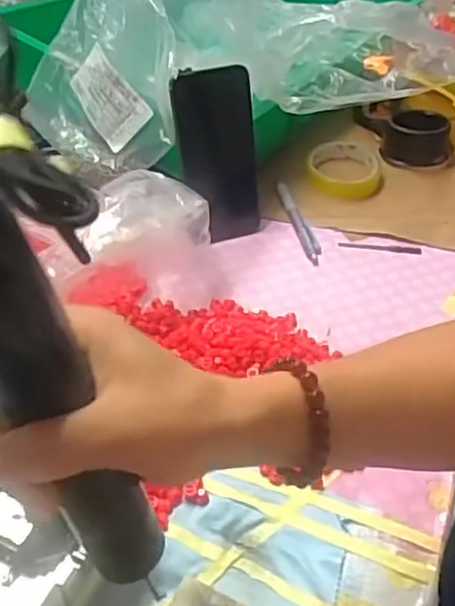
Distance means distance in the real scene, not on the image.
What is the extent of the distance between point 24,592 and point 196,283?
330 mm

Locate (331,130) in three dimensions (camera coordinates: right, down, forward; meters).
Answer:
(0.134, -0.223, 0.829)

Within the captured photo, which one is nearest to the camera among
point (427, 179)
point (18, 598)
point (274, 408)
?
point (274, 408)

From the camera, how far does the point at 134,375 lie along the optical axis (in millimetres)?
238

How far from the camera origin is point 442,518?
43.0cm

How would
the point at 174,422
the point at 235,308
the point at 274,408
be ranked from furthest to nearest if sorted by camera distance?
the point at 235,308, the point at 274,408, the point at 174,422

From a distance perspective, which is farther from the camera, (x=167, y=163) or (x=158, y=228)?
(x=167, y=163)

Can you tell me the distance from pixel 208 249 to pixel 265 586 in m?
0.325

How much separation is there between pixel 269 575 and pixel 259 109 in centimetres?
46.5

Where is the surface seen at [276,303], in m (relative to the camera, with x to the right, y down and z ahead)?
(0.045, 0.000, 0.595)

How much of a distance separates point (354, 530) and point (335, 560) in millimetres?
25

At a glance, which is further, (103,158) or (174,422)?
(103,158)

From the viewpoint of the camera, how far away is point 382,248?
0.647 m

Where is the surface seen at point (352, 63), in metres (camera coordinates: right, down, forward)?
(0.149, -0.289, 0.769)

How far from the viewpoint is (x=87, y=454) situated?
21.6cm

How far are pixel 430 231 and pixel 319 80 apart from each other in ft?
0.716

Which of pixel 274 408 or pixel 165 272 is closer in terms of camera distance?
pixel 274 408

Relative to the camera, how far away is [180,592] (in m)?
0.375

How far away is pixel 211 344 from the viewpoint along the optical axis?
1.715 feet

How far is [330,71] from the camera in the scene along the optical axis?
0.740m

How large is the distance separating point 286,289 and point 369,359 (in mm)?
298

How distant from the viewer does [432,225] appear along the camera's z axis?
676 mm

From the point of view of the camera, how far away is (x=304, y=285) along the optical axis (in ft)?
2.003
